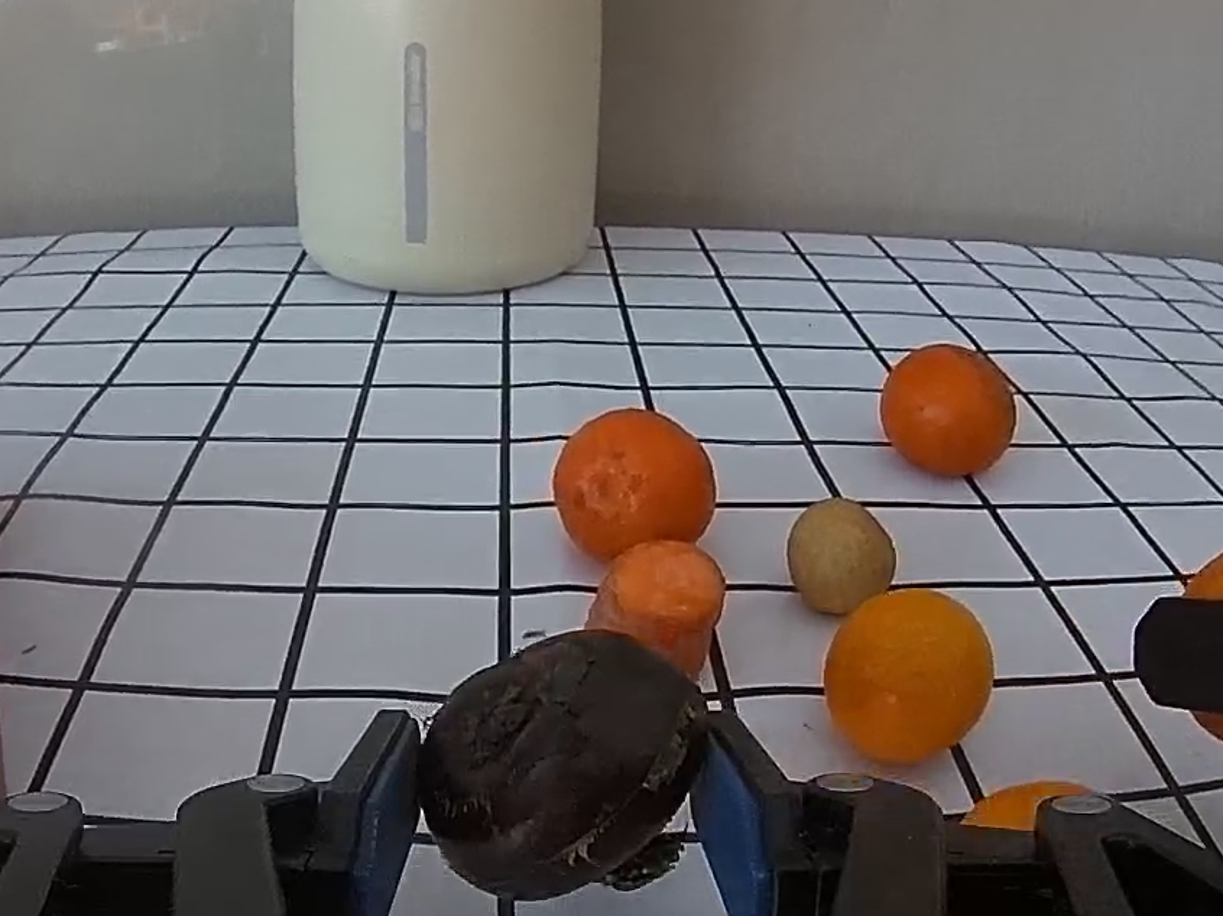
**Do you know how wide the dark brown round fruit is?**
3.9cm

